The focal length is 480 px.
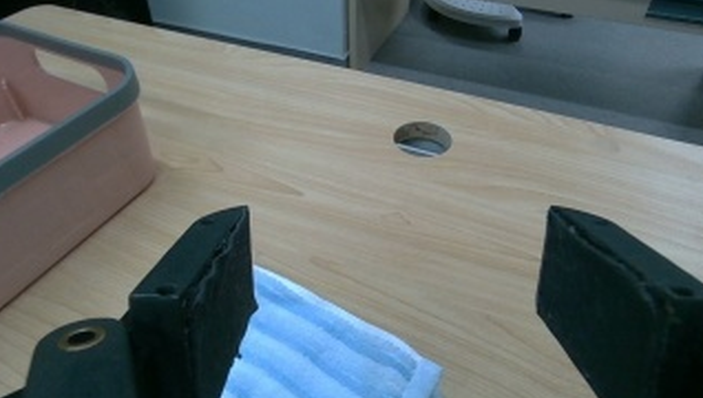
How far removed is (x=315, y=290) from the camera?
0.296 meters

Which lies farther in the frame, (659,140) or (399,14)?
(399,14)

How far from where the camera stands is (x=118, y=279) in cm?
30.3

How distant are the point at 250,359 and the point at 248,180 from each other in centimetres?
16.2

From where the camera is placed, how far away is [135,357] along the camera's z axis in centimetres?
6.6

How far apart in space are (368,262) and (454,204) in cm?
8.3

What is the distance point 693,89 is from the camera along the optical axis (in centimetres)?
152.9

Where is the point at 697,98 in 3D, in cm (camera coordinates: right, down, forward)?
(108.6, -31.6, 149.4)

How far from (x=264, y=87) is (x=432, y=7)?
1690mm

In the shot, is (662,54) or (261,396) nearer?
(261,396)

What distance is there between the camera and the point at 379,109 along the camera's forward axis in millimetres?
442

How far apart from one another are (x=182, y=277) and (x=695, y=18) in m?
1.399

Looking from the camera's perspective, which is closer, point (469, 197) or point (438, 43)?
point (469, 197)

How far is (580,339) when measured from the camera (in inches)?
3.35

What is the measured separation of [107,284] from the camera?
11.87 inches

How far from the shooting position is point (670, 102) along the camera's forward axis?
1.475 m

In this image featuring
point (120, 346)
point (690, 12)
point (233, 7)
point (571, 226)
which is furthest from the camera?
point (233, 7)

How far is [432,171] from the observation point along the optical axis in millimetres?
378

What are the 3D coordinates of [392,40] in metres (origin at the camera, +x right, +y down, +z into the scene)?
(0.152, -0.583, 1.782)

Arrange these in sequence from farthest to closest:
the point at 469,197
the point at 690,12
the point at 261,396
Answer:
the point at 690,12, the point at 469,197, the point at 261,396

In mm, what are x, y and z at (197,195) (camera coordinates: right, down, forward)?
(-115, -2, 359)

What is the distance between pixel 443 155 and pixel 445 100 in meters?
0.084

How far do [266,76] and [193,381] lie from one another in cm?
44.7
